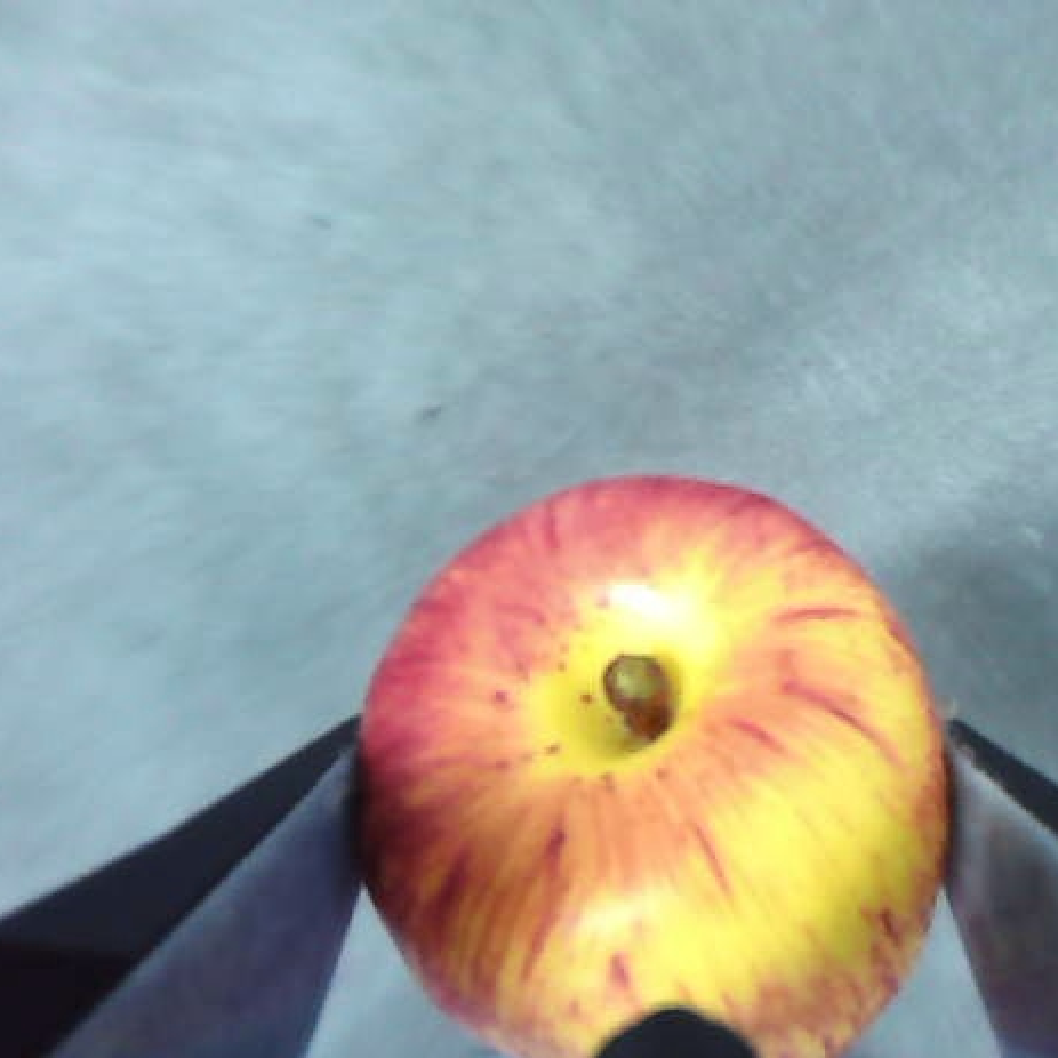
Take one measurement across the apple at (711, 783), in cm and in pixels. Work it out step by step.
Physical size ≈ 6.4 cm
Edge pixels: (360, 764), (944, 797)
Apparent size = sqrt((944 - 360)^2 + (797 - 764)^2) = 585 px
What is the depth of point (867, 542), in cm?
28.7
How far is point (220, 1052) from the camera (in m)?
0.09
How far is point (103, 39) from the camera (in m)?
0.33
